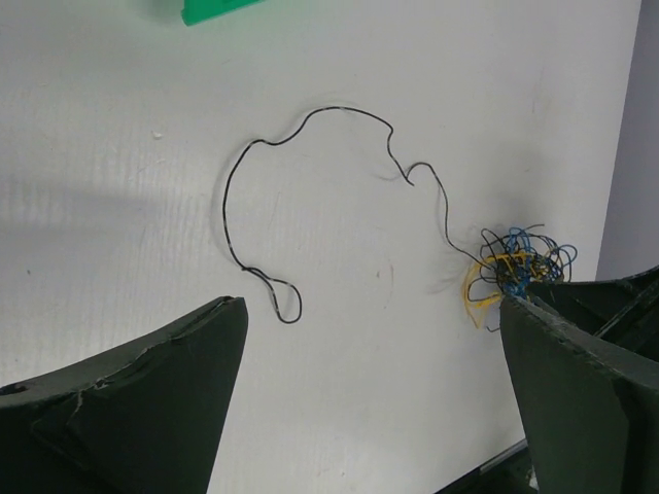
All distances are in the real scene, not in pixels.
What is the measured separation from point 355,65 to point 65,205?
0.623 ft

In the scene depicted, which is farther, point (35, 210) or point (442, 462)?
point (442, 462)

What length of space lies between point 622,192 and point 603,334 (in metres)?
0.440

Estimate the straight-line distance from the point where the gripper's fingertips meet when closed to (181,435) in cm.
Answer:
6.9

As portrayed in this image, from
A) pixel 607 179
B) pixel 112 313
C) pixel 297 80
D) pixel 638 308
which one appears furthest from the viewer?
pixel 607 179

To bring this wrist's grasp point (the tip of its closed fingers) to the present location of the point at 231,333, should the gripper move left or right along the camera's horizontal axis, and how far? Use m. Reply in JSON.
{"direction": "left", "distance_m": 0.044}

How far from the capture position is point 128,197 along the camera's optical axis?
0.730 ft

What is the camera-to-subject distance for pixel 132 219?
22.5 cm

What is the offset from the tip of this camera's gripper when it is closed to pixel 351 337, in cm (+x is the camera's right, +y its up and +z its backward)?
(0.3, -4.7, -18.3)

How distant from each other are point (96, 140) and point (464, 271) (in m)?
0.319

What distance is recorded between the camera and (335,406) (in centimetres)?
33.1

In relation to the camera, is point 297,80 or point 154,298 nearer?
point 154,298

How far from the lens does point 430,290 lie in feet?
1.268

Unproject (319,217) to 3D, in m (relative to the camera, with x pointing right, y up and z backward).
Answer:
(-0.005, 0.019, -0.296)

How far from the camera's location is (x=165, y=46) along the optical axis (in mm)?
222

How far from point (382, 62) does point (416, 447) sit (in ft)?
1.093

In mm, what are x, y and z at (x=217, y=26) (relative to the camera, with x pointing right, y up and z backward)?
(-57, 113, -236)

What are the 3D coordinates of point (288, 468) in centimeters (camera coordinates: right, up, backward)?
(-2.7, -15.4, -31.1)

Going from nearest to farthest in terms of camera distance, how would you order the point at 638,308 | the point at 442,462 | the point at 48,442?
the point at 48,442 → the point at 638,308 → the point at 442,462

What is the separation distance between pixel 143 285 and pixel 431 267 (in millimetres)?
235

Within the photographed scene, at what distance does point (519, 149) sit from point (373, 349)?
0.865 ft

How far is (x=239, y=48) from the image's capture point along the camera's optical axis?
0.245 metres

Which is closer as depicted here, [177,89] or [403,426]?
[177,89]

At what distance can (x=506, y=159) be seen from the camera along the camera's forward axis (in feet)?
1.427

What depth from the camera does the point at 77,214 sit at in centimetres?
21.0

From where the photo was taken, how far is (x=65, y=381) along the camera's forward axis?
0.082m

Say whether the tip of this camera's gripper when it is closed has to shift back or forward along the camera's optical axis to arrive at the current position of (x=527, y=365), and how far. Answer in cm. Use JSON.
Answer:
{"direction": "back", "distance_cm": 3.3}
